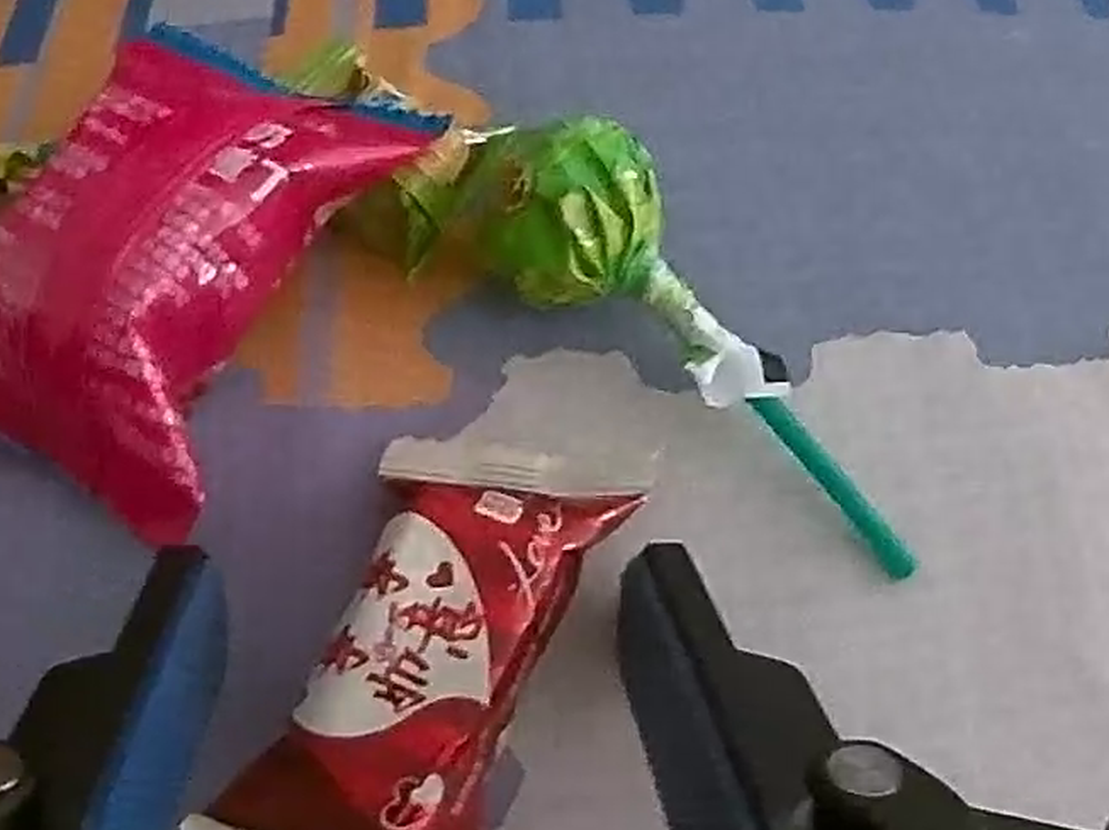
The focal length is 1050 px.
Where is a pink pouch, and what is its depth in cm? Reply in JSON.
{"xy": [168, 275], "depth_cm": 12.3}
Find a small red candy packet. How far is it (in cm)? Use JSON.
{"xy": [442, 662], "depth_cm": 10.5}
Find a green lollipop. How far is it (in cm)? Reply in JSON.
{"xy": [556, 204], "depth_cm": 13.2}
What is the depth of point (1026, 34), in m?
0.173
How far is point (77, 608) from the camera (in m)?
0.130
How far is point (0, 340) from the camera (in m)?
0.128
